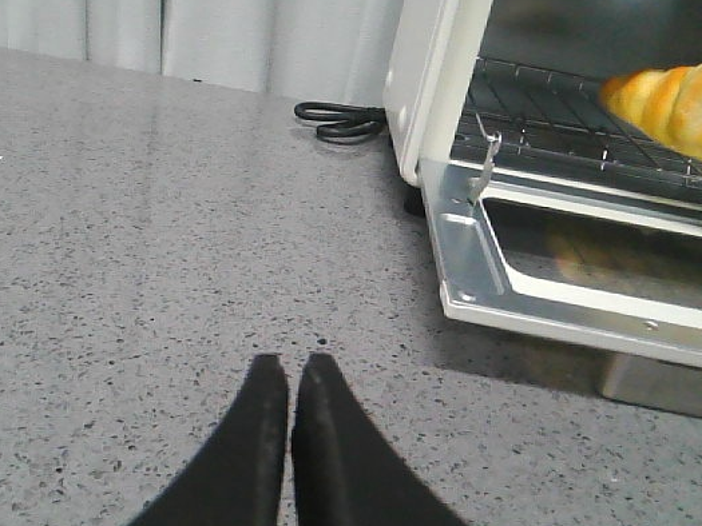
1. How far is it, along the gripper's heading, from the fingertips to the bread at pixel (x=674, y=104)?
265 mm.
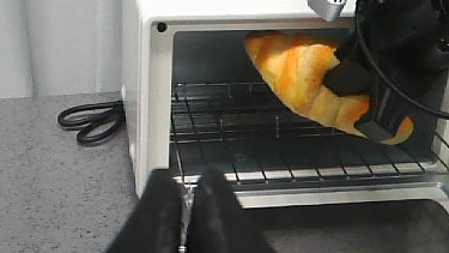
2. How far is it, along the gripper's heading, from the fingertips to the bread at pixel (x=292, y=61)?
330 mm.
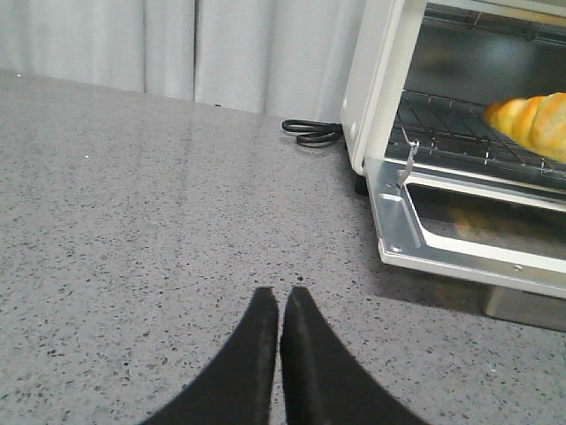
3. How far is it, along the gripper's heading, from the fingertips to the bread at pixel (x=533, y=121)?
264 mm.
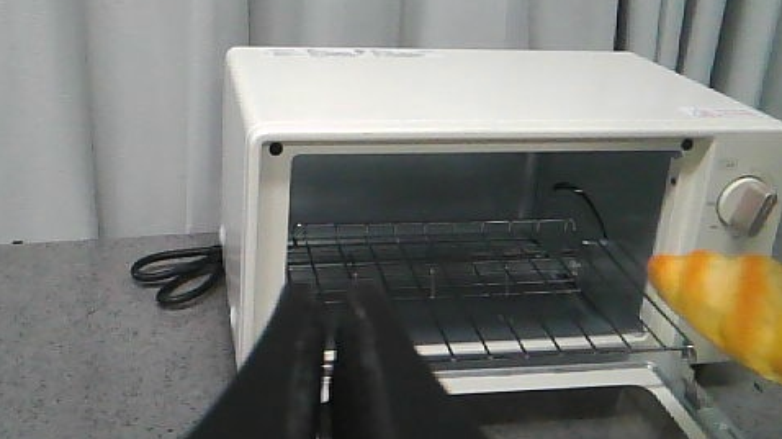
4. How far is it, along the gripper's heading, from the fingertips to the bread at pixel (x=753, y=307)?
216 mm.
